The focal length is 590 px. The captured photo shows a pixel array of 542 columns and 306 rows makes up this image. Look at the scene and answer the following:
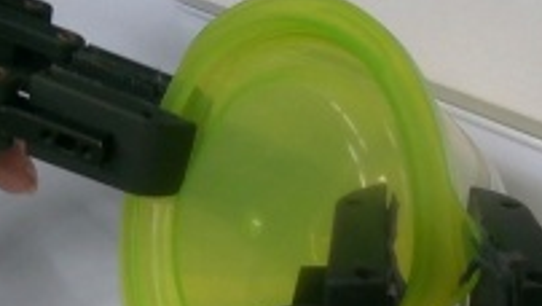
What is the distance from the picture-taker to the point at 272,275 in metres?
0.137

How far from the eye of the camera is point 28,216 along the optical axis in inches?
11.30

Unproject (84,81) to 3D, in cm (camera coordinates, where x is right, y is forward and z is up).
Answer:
(-4.6, 16.0, 1.7)

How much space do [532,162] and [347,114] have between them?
0.305 ft

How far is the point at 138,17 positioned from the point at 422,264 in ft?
0.999

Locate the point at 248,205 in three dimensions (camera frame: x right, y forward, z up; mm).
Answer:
(-5, 147, -13)

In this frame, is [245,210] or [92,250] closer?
[245,210]

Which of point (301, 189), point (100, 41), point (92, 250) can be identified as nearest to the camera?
point (301, 189)

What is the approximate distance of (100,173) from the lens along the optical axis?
0.158 metres

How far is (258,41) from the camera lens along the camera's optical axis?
14.9cm

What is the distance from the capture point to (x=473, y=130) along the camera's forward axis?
0.209 m

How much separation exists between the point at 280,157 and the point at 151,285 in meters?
0.055

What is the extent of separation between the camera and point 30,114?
0.514 feet

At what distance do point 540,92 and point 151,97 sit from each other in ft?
0.409

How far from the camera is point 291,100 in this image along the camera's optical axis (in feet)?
0.479

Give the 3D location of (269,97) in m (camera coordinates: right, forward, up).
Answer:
(0.000, 0.152, 0.014)

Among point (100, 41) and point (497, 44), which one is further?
point (100, 41)

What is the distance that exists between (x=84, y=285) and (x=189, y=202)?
0.340 ft

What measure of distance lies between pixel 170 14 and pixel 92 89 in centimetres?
20.4

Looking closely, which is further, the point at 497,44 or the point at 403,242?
the point at 497,44

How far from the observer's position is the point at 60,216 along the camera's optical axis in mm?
277

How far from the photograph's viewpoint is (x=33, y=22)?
0.627 ft

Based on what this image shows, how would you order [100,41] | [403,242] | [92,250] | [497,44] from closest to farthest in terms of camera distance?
[403,242]
[497,44]
[92,250]
[100,41]
